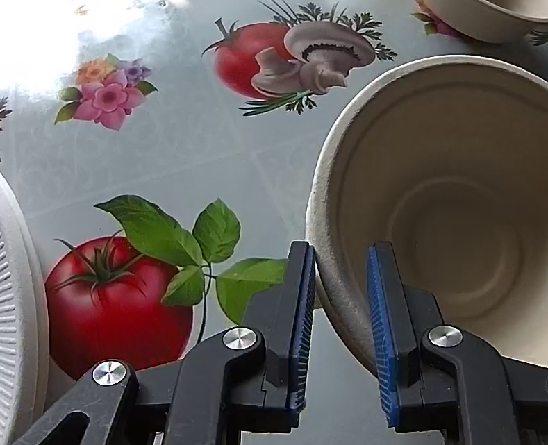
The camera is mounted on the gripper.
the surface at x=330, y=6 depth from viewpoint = 26.9 cm
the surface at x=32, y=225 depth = 18.2 cm
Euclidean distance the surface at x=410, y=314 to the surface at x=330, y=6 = 24.8 cm
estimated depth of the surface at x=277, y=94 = 22.9 cm
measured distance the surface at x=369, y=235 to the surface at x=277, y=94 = 11.0 cm
